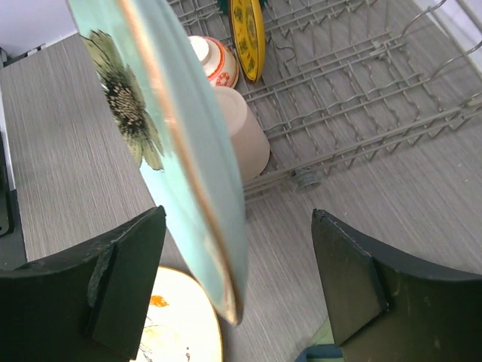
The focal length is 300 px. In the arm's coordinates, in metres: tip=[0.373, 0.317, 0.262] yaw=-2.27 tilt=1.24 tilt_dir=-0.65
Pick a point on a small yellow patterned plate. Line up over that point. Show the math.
Small yellow patterned plate: at (246, 24)
Going straight down, the gripper lands at: (263, 262)
Offset right in the picture ≈ -0.013 m
Offset up in the picture ≈ 0.322 m
Picture right, in the arm's axes = (cos(yaw), sin(yaw)) = (cos(-2.27), sin(-2.27)) = (-0.644, -0.765)
Picture up, in the arm's axes = (-sin(yaw), cos(yaw)) = (0.765, -0.644)
Move = offset right × picture right + offset up × picture up = -0.013 × (-0.644, -0.765) + 0.322 × (0.765, -0.644) = (0.255, -0.197) m
Target = tip + move = (0.373, 0.317) + (0.255, -0.197) = (0.628, 0.120) m
Distance to move = √(0.255² + (-0.197)²) = 0.322 m
Lined up already (within 0.02 m)? 0.322 ≥ 0.02, so no
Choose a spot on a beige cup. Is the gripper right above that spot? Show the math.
Beige cup: at (250, 142)
Going straight down, the gripper lands at: (263, 262)
Offset right in the picture ≈ -0.007 m
Offset up in the picture ≈ 0.118 m
Picture right, in the arm's axes = (cos(yaw), sin(yaw)) = (cos(-2.27), sin(-2.27)) = (-0.644, -0.765)
Picture up, in the arm's axes = (-sin(yaw), cos(yaw)) = (0.765, -0.644)
Move = offset right × picture right + offset up × picture up = -0.007 × (-0.644, -0.765) + 0.118 × (0.765, -0.644) = (0.095, -0.071) m
Target = tip + move = (0.373, 0.317) + (0.095, -0.071) = (0.468, 0.246) m
Distance to move = √(0.095² + (-0.071)²) = 0.119 m
Lined up (within 0.02 m)? 0.119 ≥ 0.02, so no
